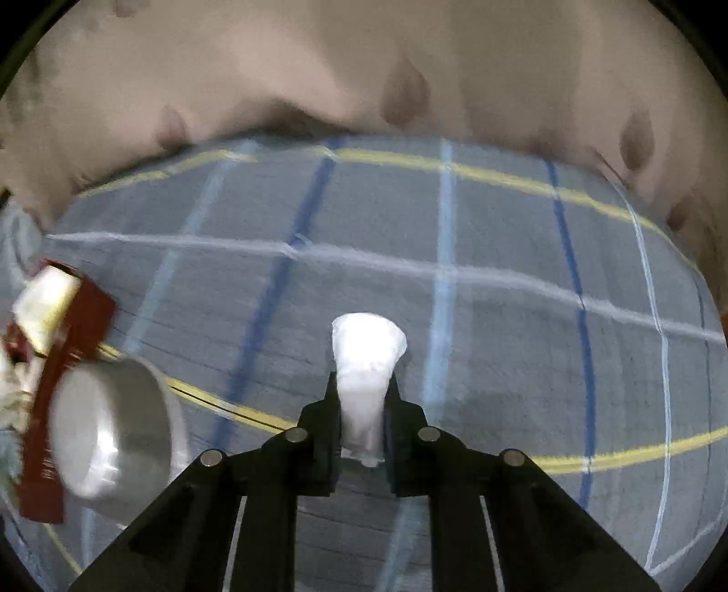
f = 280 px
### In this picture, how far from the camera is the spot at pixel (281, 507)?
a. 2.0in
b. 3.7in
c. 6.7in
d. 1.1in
a. 2.0in

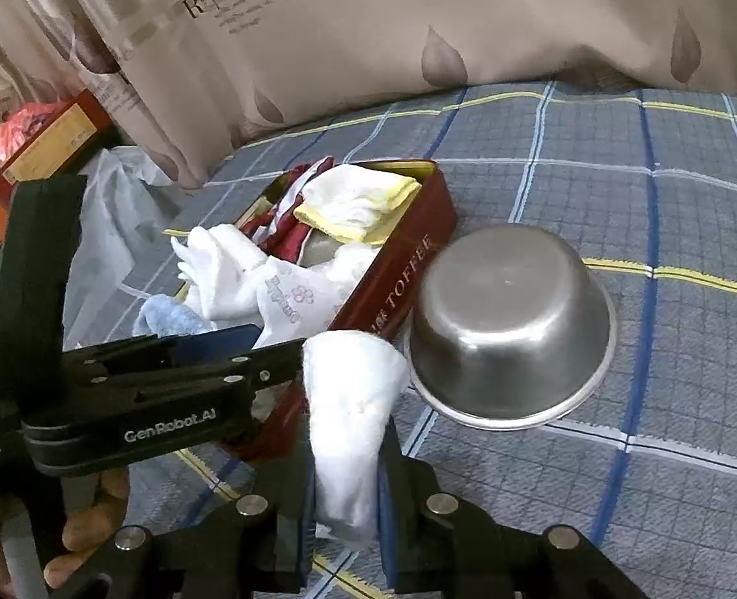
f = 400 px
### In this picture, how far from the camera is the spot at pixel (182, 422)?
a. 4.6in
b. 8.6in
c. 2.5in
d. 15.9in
a. 4.6in

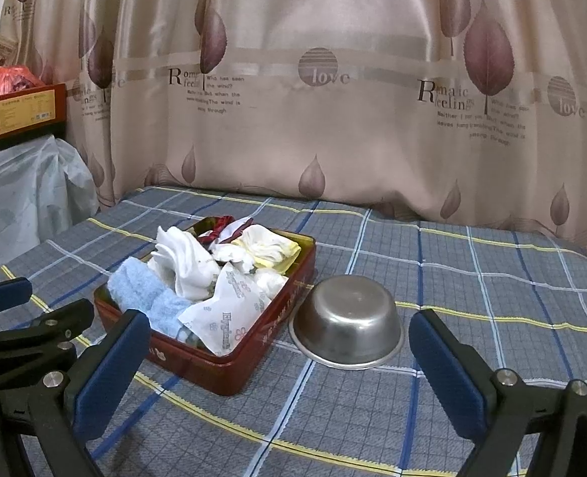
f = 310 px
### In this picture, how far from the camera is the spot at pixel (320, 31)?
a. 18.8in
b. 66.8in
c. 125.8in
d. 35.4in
a. 18.8in

